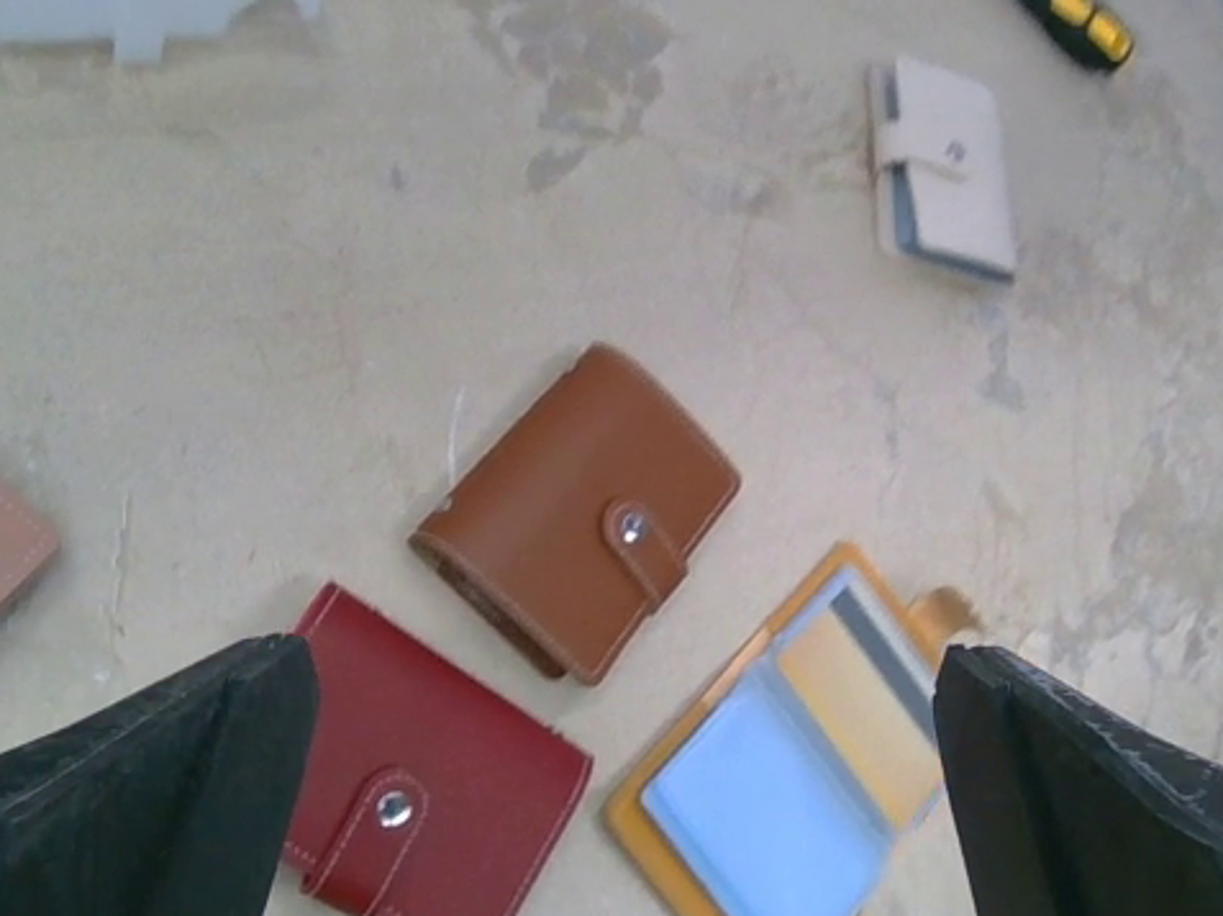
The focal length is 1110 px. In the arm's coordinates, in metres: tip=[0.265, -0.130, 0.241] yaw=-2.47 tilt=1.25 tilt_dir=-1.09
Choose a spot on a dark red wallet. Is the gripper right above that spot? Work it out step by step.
Dark red wallet: pixel (442, 786)
Spot straight below the gripper: (286, 788)
Offset right in the image ≈ 0.042 m
Offset up in the image ≈ 0.001 m
Image right, in the arm's axes = (cos(yaw), sin(yaw)) = (cos(-2.47), sin(-2.47)) = (-0.783, -0.622)
Image up, in the arm's axes = (-sin(yaw), cos(yaw)) = (0.622, -0.783)
Move = offset right · image right + offset up · image up = 0.042 · (-0.783, -0.622) + 0.001 · (0.622, -0.783) = (-0.032, -0.027) m
Goal = tip + move = (0.265, -0.130) + (-0.032, -0.027) = (0.233, -0.157) m
Length of the move = √((-0.032)² + (-0.027)²) = 0.042 m
Lined up (within 0.02 m)? 0.042 ≥ 0.02, so no
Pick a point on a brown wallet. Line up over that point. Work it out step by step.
Brown wallet: pixel (562, 534)
Spot straight below the gripper: (286, 788)
Offset right in the image ≈ 0.076 m
Offset up in the image ≈ 0.086 m
Image right, in the arm's axes = (cos(yaw), sin(yaw)) = (cos(-2.47), sin(-2.47)) = (-0.783, -0.622)
Image up, in the arm's axes = (-sin(yaw), cos(yaw)) = (0.622, -0.783)
Move = offset right · image right + offset up · image up = 0.076 · (-0.783, -0.622) + 0.086 · (0.622, -0.783) = (-0.006, -0.115) m
Goal = tip + move = (0.265, -0.130) + (-0.006, -0.115) = (0.259, -0.245) m
Length of the move = √((-0.006)² + (-0.115)²) = 0.115 m
Lined up before the move (within 0.02 m)? 0.115 ≥ 0.02, so no
